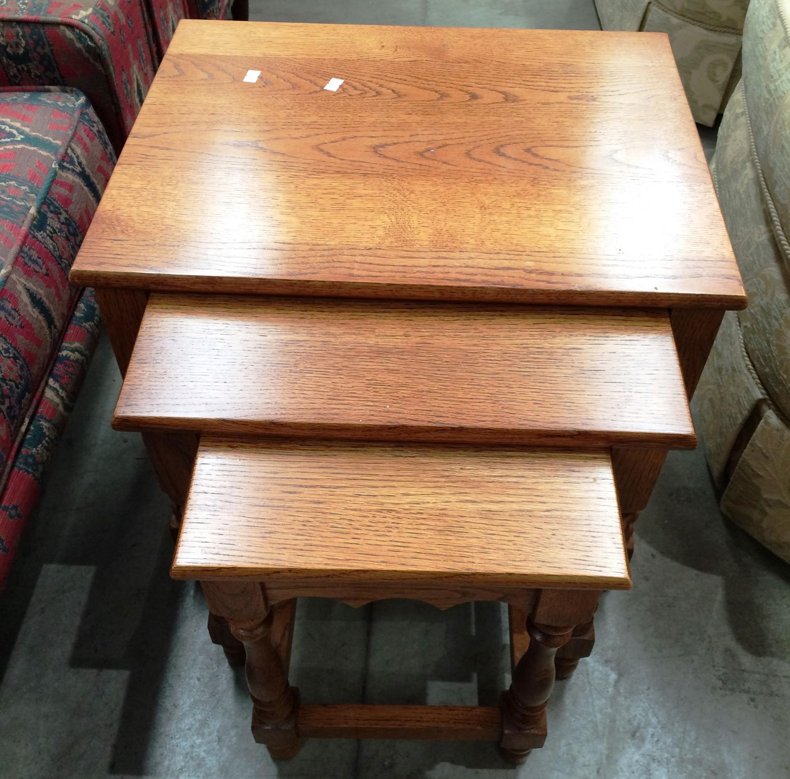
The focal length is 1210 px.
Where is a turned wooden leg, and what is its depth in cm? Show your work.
Position in the image: (260, 664)
Endpoints: (231, 581), (290, 756)
Size in the image = √((290 - 231)² + (756 - 581)²) = 185 px
Real size ≈ 17.0 cm
Distance = focal length · real size / size in the image = 1210 · 17.0 / 185 = 111.2 cm
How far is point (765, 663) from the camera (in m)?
1.30
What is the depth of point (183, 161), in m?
1.15
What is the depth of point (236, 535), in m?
0.95
